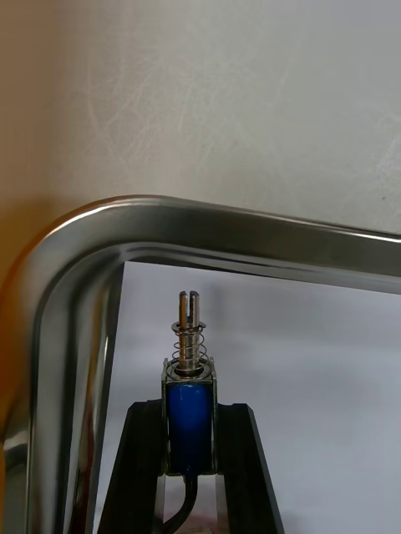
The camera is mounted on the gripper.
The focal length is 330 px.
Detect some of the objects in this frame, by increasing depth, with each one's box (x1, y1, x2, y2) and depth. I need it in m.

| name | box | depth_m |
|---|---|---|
| metal tray | [0, 197, 401, 534] | 0.090 |
| white paper sheet | [95, 263, 401, 534] | 0.130 |

